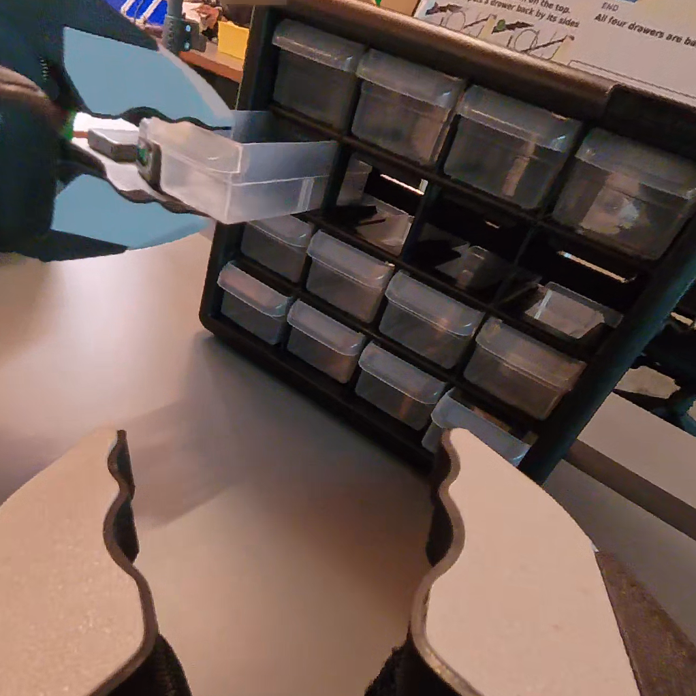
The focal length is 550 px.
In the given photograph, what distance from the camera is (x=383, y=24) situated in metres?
0.310

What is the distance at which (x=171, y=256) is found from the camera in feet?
1.767

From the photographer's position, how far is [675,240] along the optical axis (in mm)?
272

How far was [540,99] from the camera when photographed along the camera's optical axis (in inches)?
11.18

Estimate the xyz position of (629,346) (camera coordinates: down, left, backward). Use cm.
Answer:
(0.5, -12.9, -28.2)

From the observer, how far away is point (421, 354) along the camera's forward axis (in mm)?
349

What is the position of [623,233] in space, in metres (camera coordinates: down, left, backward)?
(-0.046, -0.122, -0.286)

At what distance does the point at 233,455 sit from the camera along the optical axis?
0.310m

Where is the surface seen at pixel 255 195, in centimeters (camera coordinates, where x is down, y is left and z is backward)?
(-7.5, 5.3, -30.9)

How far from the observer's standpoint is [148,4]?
2768 millimetres

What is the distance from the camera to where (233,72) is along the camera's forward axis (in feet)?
7.003

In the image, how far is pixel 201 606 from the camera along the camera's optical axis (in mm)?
212
